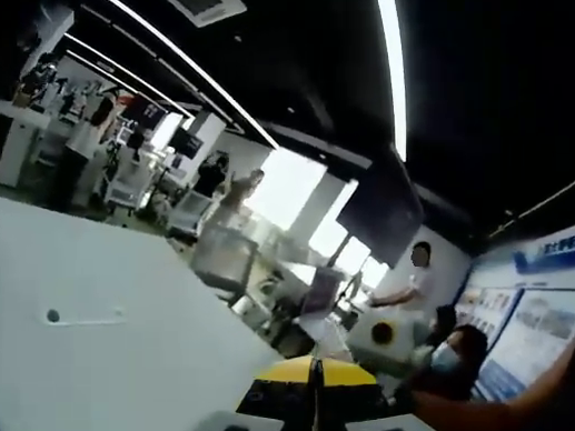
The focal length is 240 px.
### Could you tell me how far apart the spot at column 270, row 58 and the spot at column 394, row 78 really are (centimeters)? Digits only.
199.3

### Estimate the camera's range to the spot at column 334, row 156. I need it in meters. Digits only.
4.755

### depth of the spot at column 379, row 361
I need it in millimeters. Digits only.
193

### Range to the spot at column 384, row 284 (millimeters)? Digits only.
3866

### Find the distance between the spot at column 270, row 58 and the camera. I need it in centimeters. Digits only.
272.7

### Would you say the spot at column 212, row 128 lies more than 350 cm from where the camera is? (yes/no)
Yes

